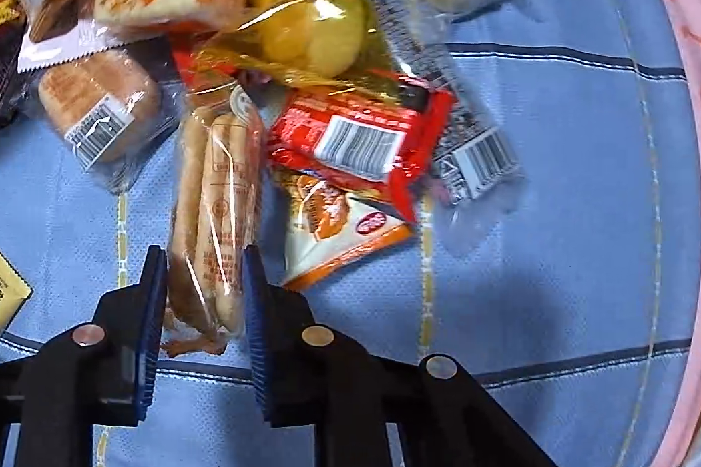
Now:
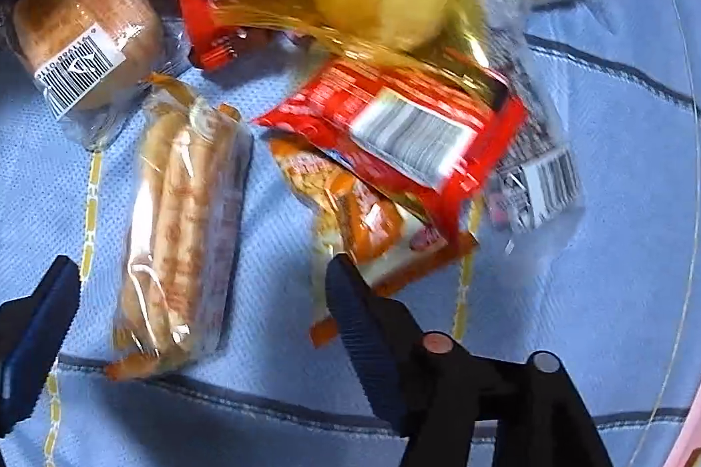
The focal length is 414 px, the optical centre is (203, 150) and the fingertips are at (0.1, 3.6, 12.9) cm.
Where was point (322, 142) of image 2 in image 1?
[297, 165]
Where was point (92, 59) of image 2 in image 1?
[108, 121]
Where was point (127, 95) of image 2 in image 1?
[136, 148]
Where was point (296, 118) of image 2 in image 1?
[275, 154]
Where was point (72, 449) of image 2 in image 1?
[124, 446]
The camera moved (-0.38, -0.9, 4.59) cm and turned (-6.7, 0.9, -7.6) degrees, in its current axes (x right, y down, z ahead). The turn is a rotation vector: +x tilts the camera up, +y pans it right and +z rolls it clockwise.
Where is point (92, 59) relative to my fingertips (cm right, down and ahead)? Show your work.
In image 1: (108, 121)
Lens distortion: too large to triangulate
Depth by eye ≈ 14.5 cm
Right of the camera ≈ -4.1 cm
Down from the camera ≈ -3.3 cm
Offset = (right, down, depth) - fingertips = (-4.1, -3.3, 14.5) - (0.1, 3.6, 12.9) = (-4.2, -6.9, 1.6) cm
If I closed now, would that point be between the fingertips? no
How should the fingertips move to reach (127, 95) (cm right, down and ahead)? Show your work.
In image 1: (136, 148)
Lens distortion: small
With the camera's turn undone = (136, 148) rotated by (6.7, -0.9, 7.6) degrees = (133, 90)
Shift in x = 133 - 127 = 6 px, too small to triangulate
Depth by eye ≈ 16.0 cm
Right of the camera = (x - centre x) · depth / focal length = (127 - 203) · 16.0 / 414 = -2.9 cm
Down from the camera = (y - centre y) · depth / focal length = (95 - 150) · 16.0 / 414 = -2.1 cm
Offset = (right, down, depth) - fingertips = (-2.9, -2.1, 16.0) - (0.1, 3.6, 12.9) = (-3.0, -5.7, 3.1) cm
If I closed now, would that point be between the fingertips? no
